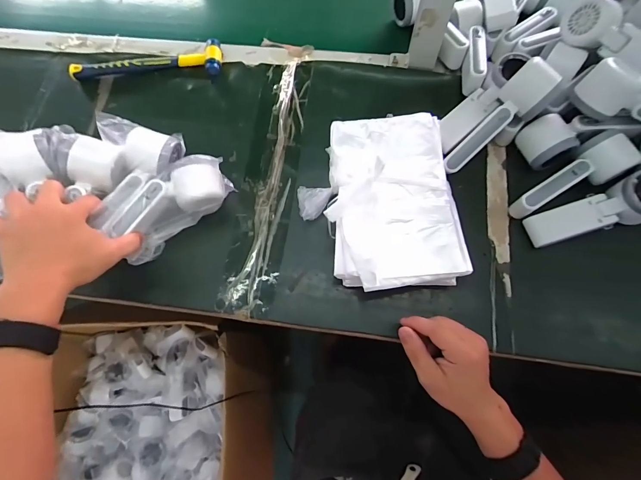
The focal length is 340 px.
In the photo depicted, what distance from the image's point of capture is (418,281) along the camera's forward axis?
1.322ft

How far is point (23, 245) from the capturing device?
33.4cm

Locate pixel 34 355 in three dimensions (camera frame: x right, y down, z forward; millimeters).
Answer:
(-255, 103, 307)

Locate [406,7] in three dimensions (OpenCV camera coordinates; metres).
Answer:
(0.136, -0.369, 0.547)

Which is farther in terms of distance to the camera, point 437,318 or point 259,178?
point 259,178

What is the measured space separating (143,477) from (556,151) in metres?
1.000

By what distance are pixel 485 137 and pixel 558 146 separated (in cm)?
9.7

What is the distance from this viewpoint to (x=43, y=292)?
12.89 inches

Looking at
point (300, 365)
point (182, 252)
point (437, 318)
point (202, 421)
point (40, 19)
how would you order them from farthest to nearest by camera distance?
point (40, 19) > point (300, 365) > point (202, 421) > point (182, 252) > point (437, 318)

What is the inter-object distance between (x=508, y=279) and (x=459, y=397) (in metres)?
0.166

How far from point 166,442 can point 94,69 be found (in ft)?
2.482

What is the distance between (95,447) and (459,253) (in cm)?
96.1

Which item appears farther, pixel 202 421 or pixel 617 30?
pixel 202 421

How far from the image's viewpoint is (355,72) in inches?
20.88

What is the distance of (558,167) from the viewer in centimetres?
44.0

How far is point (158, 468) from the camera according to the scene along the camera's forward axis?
732 millimetres

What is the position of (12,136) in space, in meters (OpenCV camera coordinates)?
(-0.337, -0.113, 0.377)

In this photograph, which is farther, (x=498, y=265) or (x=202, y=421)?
(x=202, y=421)

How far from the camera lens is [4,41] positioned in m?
0.611

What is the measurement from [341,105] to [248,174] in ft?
0.570

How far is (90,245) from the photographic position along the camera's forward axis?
35.7cm

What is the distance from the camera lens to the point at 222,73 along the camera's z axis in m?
0.566

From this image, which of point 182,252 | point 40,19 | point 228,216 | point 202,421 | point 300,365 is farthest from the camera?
point 40,19
